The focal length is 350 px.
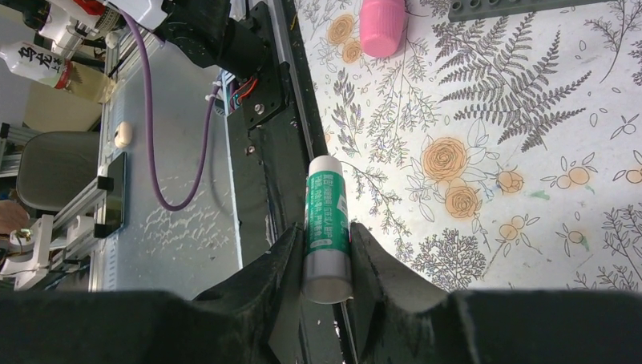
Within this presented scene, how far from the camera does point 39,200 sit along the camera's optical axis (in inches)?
50.10

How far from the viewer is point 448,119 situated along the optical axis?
0.31 meters

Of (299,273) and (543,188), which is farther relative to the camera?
(543,188)

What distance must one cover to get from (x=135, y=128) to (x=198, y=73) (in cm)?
21.8

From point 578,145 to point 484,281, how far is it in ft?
0.39

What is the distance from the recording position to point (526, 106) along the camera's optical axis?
0.879 feet

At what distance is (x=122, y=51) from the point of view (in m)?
0.90

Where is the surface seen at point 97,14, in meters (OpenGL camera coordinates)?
(-0.541, 0.405, -0.851)

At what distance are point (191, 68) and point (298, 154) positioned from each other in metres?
0.35

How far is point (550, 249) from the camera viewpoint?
237mm

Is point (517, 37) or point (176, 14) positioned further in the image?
point (176, 14)

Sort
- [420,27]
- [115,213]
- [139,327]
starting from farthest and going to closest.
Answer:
[115,213], [420,27], [139,327]

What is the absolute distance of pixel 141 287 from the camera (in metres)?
0.57

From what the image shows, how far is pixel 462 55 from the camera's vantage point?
312 mm

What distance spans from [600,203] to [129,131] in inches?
30.14

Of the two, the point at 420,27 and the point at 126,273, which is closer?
the point at 420,27

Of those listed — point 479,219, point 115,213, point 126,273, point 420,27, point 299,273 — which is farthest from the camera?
point 115,213

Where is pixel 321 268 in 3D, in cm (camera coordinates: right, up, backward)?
(0.0, -3.1, -12.4)

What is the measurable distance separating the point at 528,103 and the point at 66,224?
954 millimetres

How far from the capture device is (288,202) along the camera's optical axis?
402mm

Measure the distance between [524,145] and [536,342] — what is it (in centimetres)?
27.5

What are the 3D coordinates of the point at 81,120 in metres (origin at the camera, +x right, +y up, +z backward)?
(-1.440, 0.368, -2.106)

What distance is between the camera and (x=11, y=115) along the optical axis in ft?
6.30
